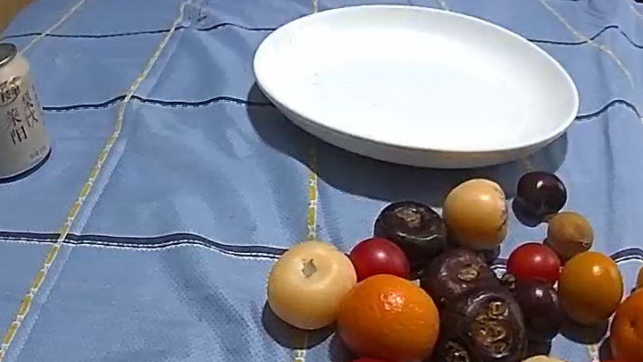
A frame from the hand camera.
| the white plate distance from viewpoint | 17.0 in |
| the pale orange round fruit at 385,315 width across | 1.8 in |
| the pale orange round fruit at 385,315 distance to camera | 8.9 in |
